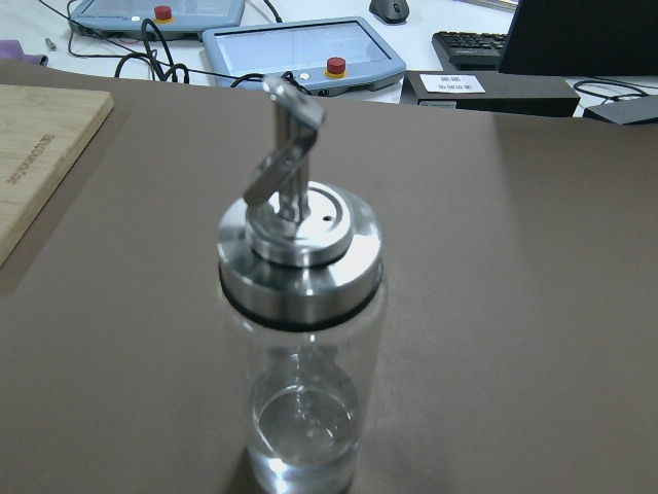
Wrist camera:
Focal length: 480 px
Operator: Tell me how far into the scene the point at (276, 367) sits, measured from the camera.
[A] 9 centimetres
[B] 17 centimetres
Robot: [B] 17 centimetres
Operator: The point at (208, 268) — depth?
[A] 23 centimetres
[B] 35 centimetres
Robot: [B] 35 centimetres
Operator: Guess how far the point at (147, 477) is from the lens.
[A] 39 centimetres
[B] 25 centimetres
Robot: [B] 25 centimetres
Operator: Relative to the camera, is the point at (552, 388) farther off than the point at (381, 15)?
[A] No
[B] Yes
Robot: [A] No
